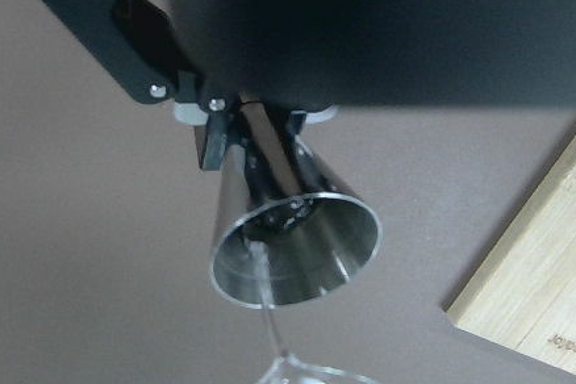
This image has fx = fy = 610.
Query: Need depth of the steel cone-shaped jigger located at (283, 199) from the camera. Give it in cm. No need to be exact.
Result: 16 centimeters from the camera.
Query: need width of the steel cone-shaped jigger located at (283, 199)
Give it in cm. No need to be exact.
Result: 5 centimeters or so.
